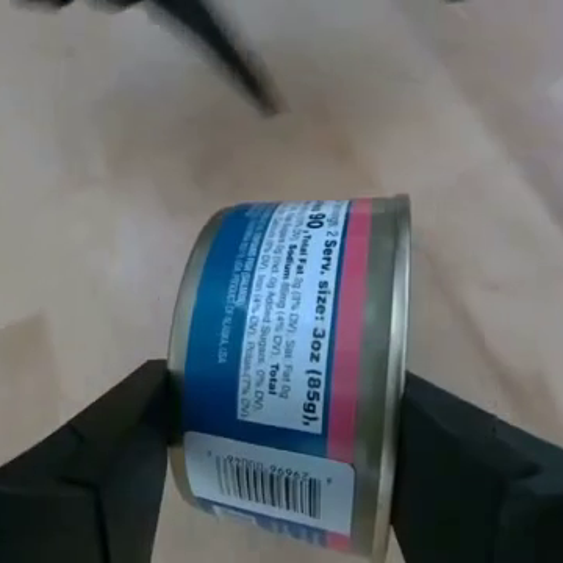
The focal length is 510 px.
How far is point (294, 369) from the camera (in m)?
0.084
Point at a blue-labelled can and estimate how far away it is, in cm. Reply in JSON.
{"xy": [291, 368], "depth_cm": 8.4}
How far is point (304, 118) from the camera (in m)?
0.207
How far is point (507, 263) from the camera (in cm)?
17.2
